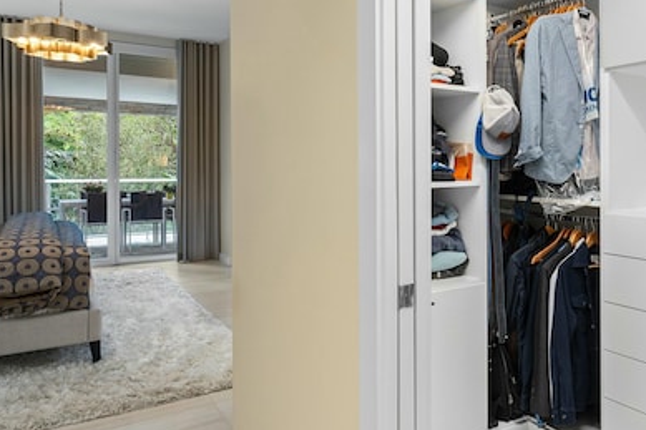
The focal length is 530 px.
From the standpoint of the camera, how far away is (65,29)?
4.00 metres

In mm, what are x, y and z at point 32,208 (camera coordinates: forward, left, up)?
(5874, 2998, 88)

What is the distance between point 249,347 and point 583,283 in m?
1.40

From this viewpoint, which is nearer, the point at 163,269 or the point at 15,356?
the point at 15,356

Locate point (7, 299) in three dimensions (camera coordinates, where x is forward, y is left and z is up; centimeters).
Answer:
(310, 169, -45)

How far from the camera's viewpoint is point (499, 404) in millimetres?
2321

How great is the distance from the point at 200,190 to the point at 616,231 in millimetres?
5348

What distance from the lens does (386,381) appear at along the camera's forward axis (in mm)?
1257

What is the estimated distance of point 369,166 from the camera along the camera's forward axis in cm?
124

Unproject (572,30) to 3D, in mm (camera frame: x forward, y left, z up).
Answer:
(2059, -1041, 769)

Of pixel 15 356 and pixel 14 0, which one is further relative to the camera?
pixel 14 0

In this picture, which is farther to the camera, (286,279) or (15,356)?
(15,356)

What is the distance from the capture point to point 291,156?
165cm

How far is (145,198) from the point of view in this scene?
6.59m

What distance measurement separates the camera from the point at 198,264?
6.43 metres

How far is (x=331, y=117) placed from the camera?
1.41 metres

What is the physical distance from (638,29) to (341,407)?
169 centimetres

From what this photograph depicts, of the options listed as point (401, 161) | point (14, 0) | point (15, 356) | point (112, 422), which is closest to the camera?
point (401, 161)

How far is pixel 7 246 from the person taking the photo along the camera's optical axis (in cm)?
318

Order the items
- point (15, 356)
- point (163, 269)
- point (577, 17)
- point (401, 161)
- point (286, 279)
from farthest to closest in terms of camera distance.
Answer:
point (163, 269) → point (15, 356) → point (577, 17) → point (286, 279) → point (401, 161)

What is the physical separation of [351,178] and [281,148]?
1.54ft

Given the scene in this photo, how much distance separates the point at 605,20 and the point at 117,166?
18.7 feet

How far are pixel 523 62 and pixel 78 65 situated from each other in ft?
17.9
